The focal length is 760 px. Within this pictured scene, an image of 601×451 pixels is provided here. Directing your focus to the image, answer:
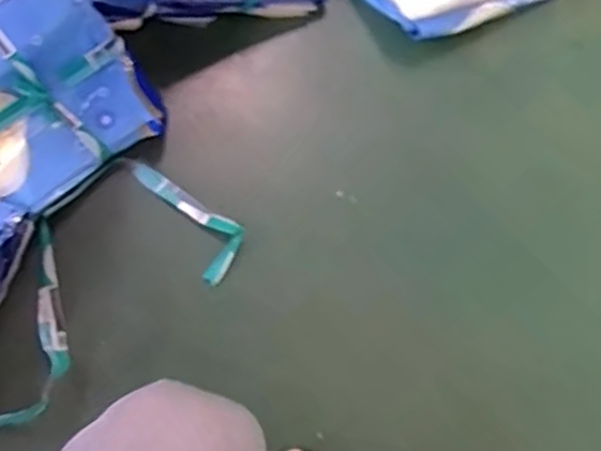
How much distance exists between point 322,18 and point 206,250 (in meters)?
0.33

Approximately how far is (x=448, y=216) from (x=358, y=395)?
219mm

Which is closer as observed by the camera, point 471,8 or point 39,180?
point 39,180

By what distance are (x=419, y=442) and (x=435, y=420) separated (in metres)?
0.03

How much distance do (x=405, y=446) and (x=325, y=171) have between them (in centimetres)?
29.9

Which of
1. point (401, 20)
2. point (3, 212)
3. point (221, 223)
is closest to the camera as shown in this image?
point (3, 212)

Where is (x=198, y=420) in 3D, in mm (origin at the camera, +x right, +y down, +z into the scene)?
(-67, 127, 503)

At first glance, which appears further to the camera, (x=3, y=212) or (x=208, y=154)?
(x=208, y=154)

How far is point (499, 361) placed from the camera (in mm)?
878

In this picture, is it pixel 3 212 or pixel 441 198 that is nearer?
pixel 3 212

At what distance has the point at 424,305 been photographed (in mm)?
870

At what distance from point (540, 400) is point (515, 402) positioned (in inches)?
1.05

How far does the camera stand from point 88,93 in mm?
771

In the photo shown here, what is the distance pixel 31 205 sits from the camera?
2.498 ft

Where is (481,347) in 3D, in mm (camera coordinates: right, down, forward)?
(186, 128, 876)

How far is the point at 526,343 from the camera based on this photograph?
35.00 inches

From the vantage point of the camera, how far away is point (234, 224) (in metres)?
0.83

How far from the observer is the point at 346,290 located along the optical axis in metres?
0.85

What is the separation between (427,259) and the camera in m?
0.88

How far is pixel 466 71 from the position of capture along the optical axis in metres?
0.92

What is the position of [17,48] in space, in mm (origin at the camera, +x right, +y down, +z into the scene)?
(-281, -177, 718)

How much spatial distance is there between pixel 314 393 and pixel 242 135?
0.969 ft

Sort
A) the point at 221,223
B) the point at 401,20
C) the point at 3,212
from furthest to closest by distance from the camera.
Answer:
the point at 401,20 > the point at 221,223 > the point at 3,212
